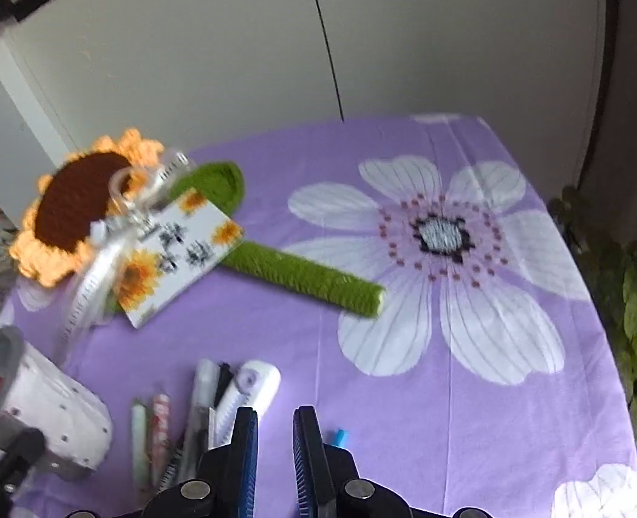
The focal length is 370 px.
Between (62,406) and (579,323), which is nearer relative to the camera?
(62,406)

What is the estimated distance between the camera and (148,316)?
0.808 feet

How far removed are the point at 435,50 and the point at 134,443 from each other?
0.660m

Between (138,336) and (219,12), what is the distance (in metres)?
0.503

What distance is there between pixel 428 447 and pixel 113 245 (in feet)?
0.853

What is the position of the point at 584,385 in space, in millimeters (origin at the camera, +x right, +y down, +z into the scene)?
(171, 69, 183)

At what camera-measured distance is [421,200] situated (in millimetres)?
314

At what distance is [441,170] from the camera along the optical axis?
340mm

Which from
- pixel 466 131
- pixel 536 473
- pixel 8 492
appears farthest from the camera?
pixel 466 131

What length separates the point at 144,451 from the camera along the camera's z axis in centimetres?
19.1

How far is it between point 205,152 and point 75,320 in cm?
27.7

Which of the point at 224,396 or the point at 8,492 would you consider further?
the point at 224,396

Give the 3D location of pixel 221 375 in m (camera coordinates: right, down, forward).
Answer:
(-0.059, 0.071, 0.216)

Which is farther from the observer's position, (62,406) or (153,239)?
(153,239)

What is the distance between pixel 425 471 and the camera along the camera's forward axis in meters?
0.170

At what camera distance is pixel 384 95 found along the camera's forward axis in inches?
23.78

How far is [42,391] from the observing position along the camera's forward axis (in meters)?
0.154

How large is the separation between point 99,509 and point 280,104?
2.045 ft

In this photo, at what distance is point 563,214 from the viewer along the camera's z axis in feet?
1.635

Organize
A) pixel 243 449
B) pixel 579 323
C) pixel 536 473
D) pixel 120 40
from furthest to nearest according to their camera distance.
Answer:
pixel 120 40 → pixel 579 323 → pixel 536 473 → pixel 243 449

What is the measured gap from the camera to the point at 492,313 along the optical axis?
0.230m

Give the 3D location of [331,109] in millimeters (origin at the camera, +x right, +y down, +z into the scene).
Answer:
(28, -264, 625)

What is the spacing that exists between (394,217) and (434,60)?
1.372ft
